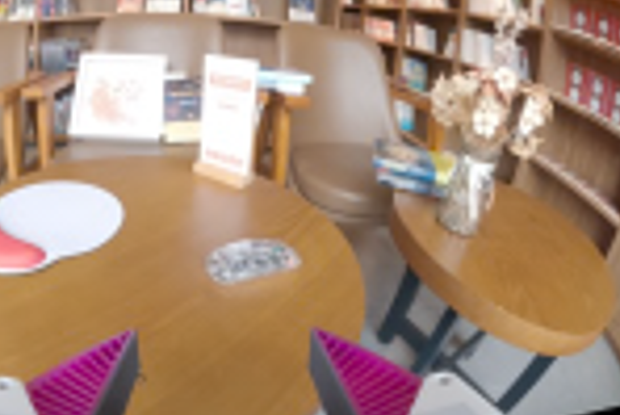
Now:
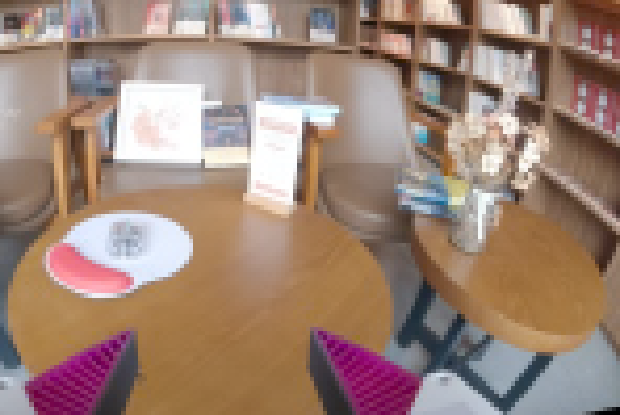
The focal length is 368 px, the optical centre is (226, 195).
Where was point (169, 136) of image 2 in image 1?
[128, 110]
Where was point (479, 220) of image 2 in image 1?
[472, 195]
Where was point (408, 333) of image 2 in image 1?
[389, 328]
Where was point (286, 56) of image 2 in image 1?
[263, 36]
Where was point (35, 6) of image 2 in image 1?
out of view
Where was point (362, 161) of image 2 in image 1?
[339, 139]
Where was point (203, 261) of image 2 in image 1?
[132, 236]
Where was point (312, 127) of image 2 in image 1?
[279, 96]
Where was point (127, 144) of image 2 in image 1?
[84, 119]
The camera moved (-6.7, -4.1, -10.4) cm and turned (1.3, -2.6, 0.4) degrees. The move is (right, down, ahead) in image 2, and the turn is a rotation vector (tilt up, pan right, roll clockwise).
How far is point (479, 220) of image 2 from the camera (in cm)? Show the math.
Same point in image 1: (472, 195)
Lens distortion: too large to triangulate
Estimated depth ≈ 60.2 cm
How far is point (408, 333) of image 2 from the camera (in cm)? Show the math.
Same point in image 1: (389, 328)
Lens distortion: too large to triangulate
Estimated depth ≈ 99.3 cm
